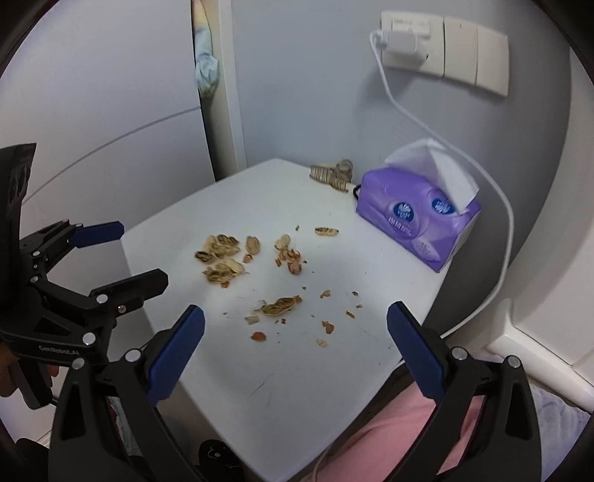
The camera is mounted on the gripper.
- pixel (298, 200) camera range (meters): 0.322
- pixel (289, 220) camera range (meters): 0.288
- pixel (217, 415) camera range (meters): 0.124
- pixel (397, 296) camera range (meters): 0.195
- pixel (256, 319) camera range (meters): 0.187
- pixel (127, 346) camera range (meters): 0.505
